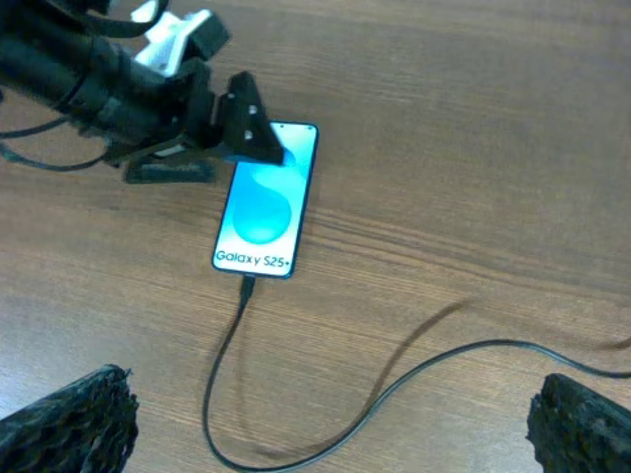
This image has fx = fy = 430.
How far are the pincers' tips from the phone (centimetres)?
31.1 centimetres.

